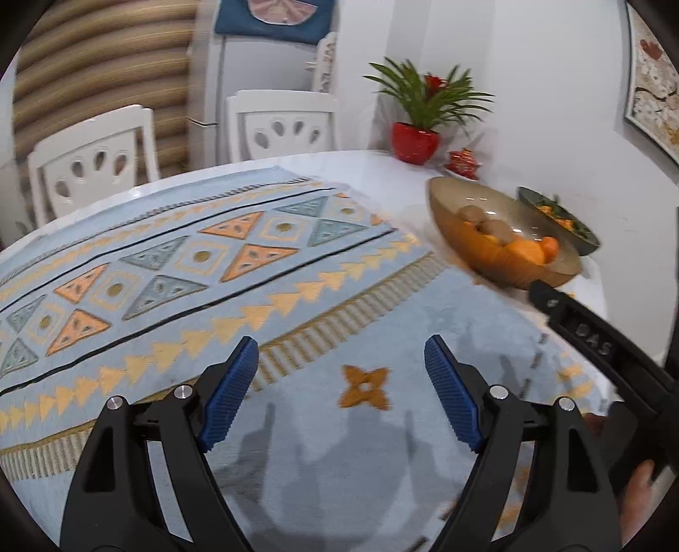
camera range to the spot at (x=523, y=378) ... 7.0 inches
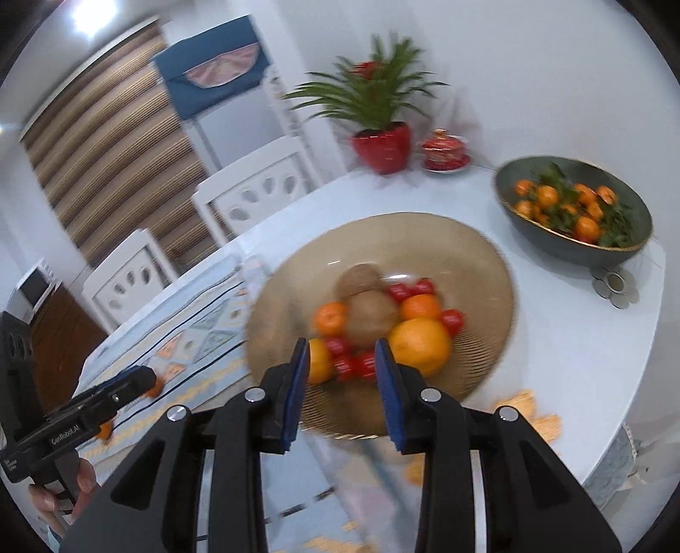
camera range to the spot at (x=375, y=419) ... 7.7 inches
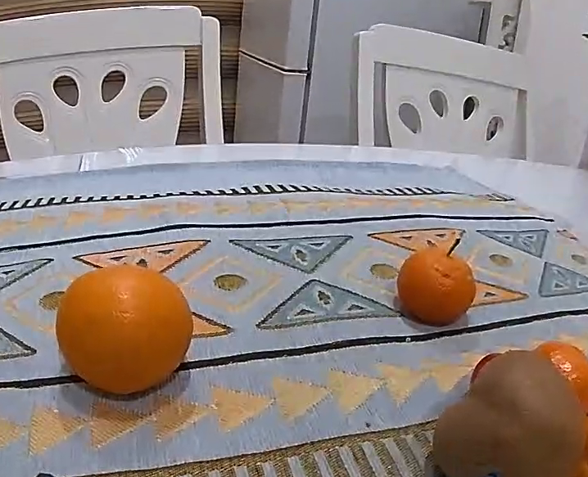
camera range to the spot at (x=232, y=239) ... 13.3 inches
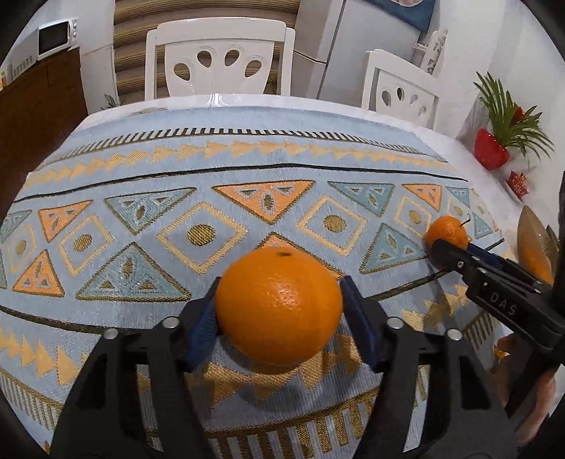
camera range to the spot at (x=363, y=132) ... 12.3 inches
